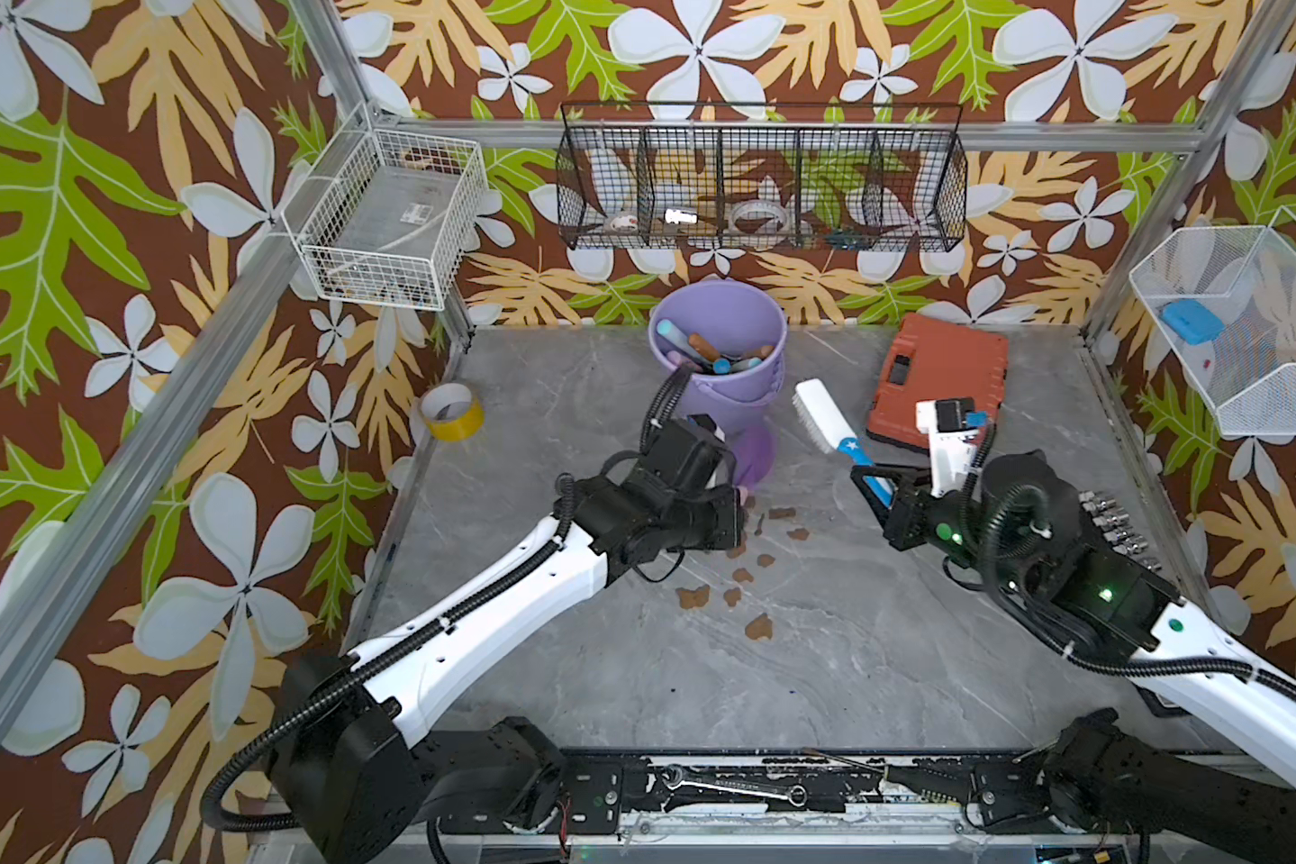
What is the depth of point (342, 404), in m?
0.91
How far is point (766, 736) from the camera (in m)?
0.80
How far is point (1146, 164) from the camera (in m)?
1.00
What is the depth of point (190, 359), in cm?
63.2
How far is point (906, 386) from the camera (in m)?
1.07
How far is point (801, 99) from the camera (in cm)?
91.7
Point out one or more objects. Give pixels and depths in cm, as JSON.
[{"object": "black wire basket", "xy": [669, 175], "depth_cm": 98.4}, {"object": "steel combination wrench", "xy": [672, 778], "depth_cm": 77.2}, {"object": "yellow tape roll", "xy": [450, 412], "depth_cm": 111.3}, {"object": "blue object in basket", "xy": [1191, 320], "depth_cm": 86.8}]
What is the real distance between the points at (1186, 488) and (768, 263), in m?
0.75
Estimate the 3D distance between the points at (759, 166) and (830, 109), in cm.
12.6
